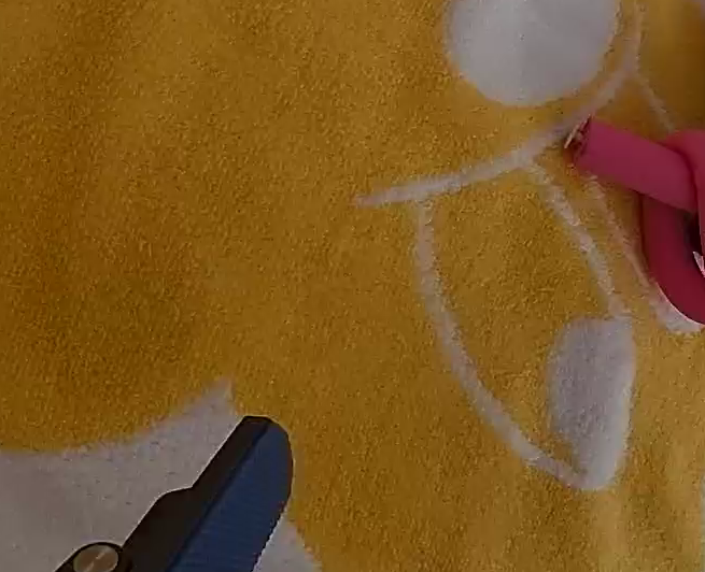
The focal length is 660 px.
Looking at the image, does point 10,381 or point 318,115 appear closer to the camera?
point 10,381

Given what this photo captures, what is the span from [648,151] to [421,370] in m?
0.091

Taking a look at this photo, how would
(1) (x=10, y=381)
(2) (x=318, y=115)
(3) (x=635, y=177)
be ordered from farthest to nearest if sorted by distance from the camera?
1. (3) (x=635, y=177)
2. (2) (x=318, y=115)
3. (1) (x=10, y=381)

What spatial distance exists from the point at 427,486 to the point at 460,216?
7.4 centimetres

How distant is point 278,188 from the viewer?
6.15 inches

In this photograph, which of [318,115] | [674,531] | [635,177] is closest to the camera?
[318,115]

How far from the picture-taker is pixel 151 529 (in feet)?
0.293

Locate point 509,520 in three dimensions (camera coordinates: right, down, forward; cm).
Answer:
(4.4, 7.1, 18.7)

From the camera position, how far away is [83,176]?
0.456 ft

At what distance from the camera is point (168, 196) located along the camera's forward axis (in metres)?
0.147

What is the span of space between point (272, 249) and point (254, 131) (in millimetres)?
28

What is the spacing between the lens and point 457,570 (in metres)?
0.181

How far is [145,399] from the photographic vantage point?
147 mm

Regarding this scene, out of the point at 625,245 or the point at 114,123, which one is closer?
the point at 114,123

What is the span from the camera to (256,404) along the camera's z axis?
158 millimetres

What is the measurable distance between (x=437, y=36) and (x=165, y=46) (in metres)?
0.072

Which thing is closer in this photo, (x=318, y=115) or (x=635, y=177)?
(x=318, y=115)

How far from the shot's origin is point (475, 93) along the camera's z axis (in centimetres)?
17.2

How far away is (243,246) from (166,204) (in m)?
0.021

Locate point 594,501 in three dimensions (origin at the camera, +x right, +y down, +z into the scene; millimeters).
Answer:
(75, 71, 195)

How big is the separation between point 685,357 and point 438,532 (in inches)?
4.28

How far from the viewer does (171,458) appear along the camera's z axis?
0.492 feet

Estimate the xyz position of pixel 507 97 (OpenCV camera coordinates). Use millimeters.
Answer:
(42, -53, 177)
